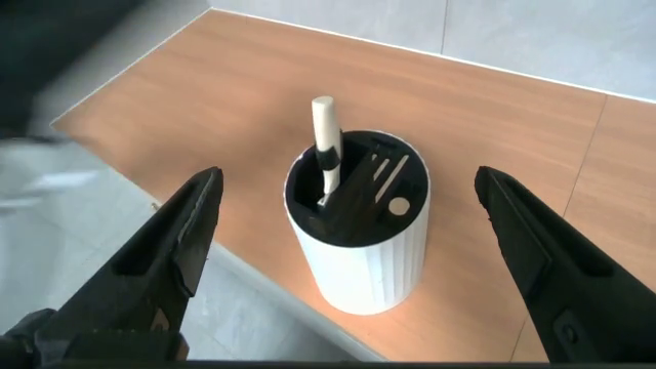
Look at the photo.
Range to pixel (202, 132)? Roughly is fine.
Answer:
The depth of pixel (202, 132) is 79 cm.
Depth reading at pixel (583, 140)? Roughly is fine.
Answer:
The picture puts pixel (583, 140) at a depth of 58 cm.
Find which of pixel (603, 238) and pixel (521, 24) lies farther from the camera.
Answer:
Looking at pixel (603, 238) and pixel (521, 24), the one further back is pixel (521, 24).
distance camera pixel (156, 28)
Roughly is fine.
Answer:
Pixel (156, 28) sits 98 cm from the camera.
